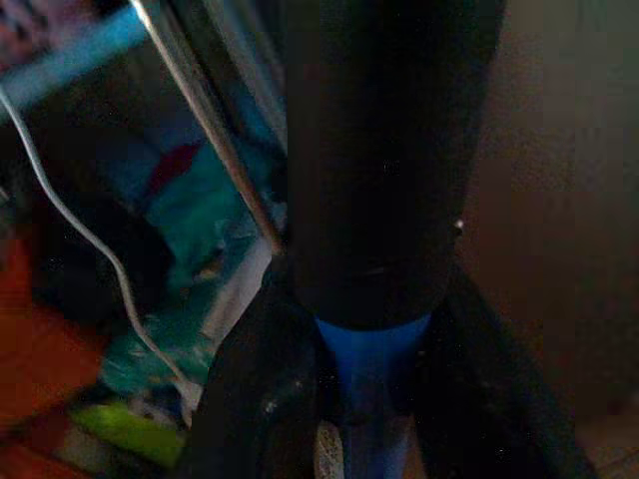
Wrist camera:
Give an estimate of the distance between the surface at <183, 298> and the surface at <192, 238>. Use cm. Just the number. 8.7
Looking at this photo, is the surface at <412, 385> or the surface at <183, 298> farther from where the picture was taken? surface at <183, 298>
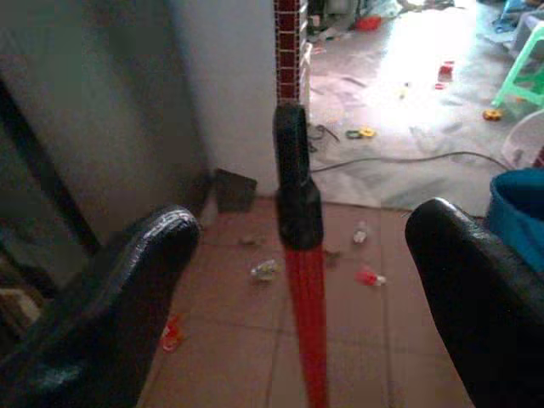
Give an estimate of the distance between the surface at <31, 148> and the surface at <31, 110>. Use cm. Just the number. 6.4
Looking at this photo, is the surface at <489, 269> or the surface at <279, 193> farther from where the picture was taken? surface at <279, 193>
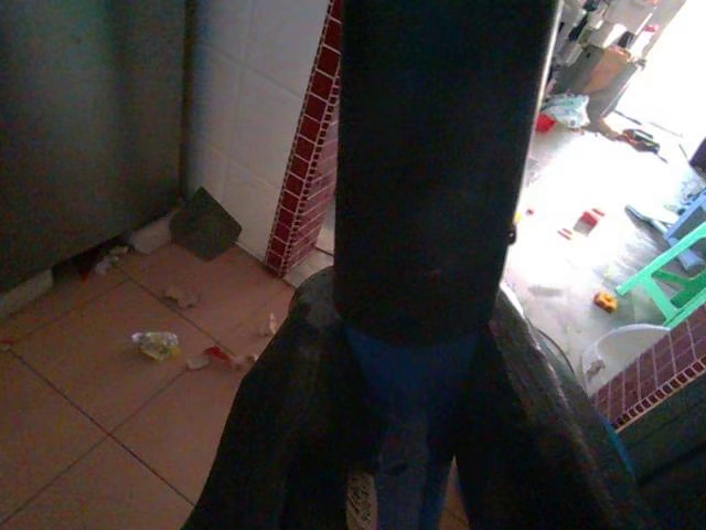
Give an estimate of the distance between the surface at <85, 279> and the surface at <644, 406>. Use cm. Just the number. 126.9
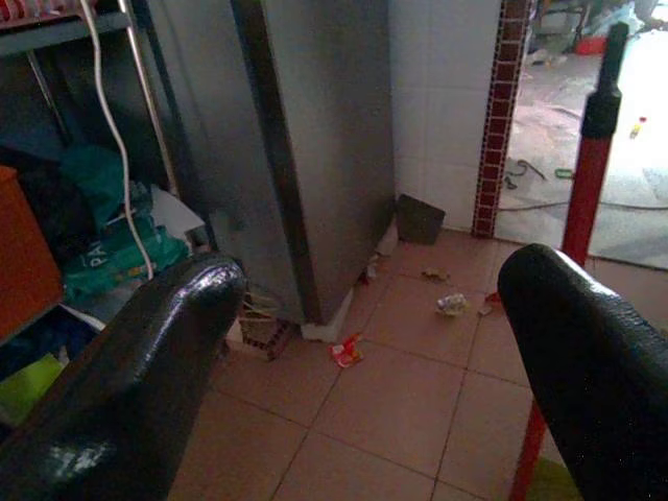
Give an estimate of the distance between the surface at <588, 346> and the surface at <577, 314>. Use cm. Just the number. 0.6
